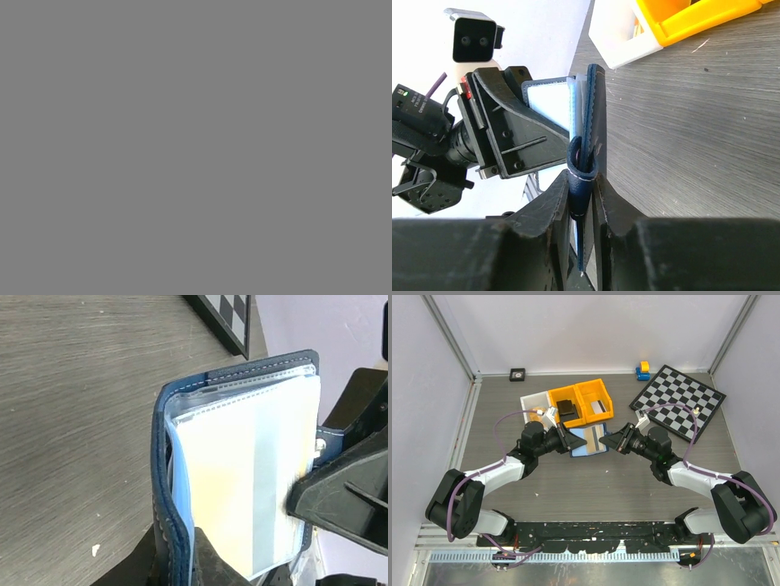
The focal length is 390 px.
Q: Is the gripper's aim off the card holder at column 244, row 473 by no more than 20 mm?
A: No
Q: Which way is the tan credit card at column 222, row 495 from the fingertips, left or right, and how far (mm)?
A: Just about 19 mm to the right.
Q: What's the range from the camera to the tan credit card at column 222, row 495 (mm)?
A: Looks like 151 mm.
